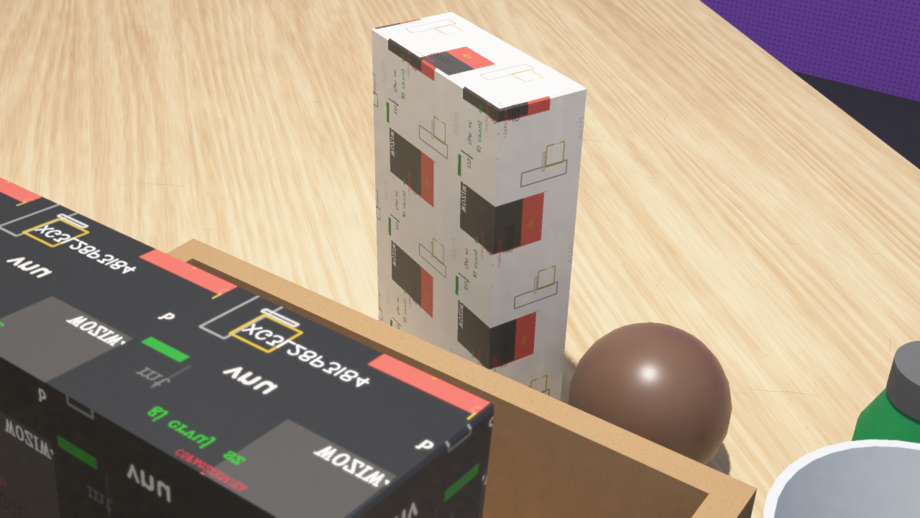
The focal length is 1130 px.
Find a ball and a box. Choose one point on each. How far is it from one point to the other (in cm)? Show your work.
Ball: at (656, 388), depth ≈ 43.7 cm
Box: at (476, 195), depth ≈ 43.3 cm
Offset in the image plane ≈ 10.2 cm
Depth offset = 43.7 - 43.3 = 0.4 cm
Total distance = √(offset in the image plane² + depth offset²) = √(10.2² + 0.4²) = 10.2 cm
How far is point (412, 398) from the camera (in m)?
0.244
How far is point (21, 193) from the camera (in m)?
0.318
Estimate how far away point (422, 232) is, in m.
0.481
